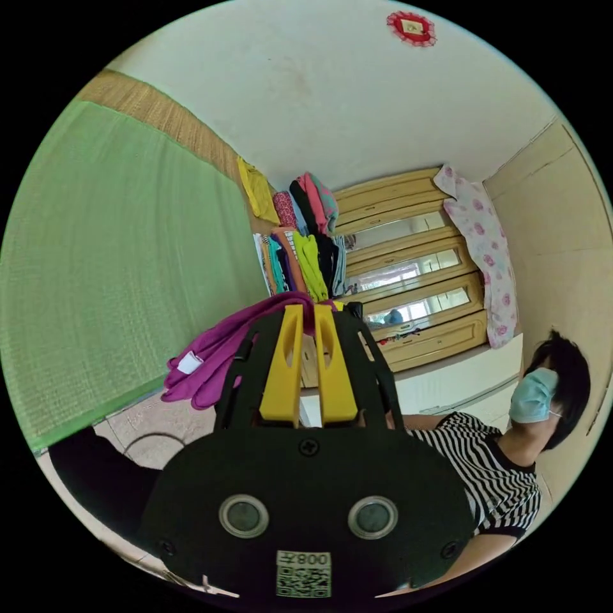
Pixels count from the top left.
(1) depth from camera for point [179, 267]
Give it in mm.
Solution: 365 mm.
(2) How far is point [211, 296] from me, looking through this camera in mm?
Solution: 455 mm.
(3) Camera-to-point [430, 262] range in mm?
Solution: 1422 mm.
(4) Distance of point [179, 267] relative to point [240, 176] in mm?
Solution: 768 mm.
(5) At what distance from the camera does point [184, 288] appear in mm?
Solution: 372 mm.
